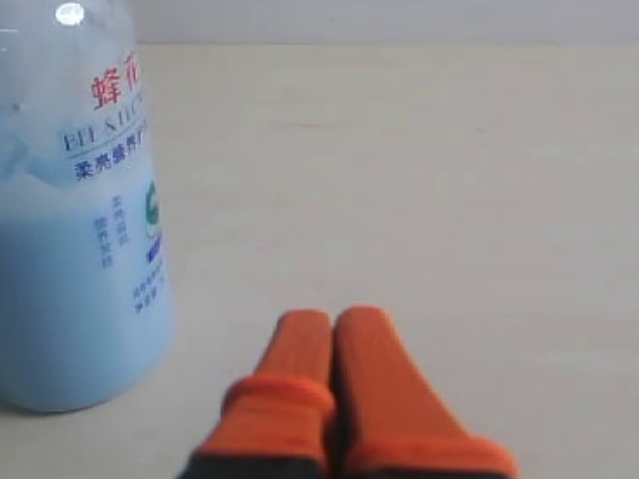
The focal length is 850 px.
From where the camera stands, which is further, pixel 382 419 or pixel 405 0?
pixel 405 0

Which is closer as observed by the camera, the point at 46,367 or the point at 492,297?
the point at 46,367

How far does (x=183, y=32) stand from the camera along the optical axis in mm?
690

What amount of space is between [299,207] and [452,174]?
0.326 feet

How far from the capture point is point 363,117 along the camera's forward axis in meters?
0.587

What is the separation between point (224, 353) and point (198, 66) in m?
0.319

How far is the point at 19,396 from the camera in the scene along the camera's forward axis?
0.374 meters

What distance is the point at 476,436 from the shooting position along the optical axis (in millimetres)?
365

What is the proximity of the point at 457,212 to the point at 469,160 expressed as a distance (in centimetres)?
5.8

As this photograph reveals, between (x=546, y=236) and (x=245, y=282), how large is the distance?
6.55 inches

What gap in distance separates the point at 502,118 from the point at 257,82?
0.184 metres

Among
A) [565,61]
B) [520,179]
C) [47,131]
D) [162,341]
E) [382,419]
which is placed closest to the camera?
[382,419]

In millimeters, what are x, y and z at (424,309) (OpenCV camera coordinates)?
(52, 34, 427)

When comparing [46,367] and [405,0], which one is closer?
[46,367]

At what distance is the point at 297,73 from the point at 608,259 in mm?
287

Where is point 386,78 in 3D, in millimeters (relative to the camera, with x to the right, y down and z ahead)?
(51, -121, 636)

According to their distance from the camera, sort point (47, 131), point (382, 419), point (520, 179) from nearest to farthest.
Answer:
1. point (382, 419)
2. point (47, 131)
3. point (520, 179)

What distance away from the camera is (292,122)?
58.4cm

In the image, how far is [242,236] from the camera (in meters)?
0.478

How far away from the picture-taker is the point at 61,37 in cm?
29.4

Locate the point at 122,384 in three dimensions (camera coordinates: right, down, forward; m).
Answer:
(-0.085, 0.062, 0.383)

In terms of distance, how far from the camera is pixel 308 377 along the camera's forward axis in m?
0.098

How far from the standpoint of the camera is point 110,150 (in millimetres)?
320
